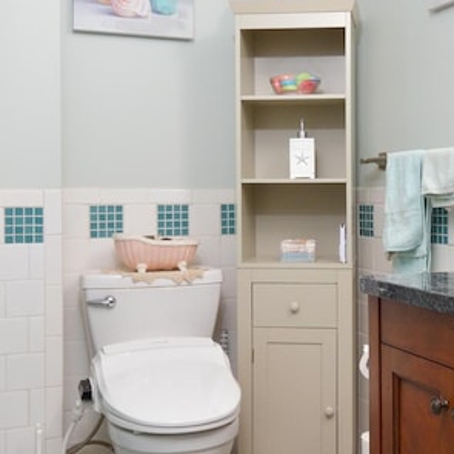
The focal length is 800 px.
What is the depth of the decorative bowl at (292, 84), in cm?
281.8
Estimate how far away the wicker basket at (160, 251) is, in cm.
272.7
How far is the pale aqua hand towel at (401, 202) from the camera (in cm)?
240.2
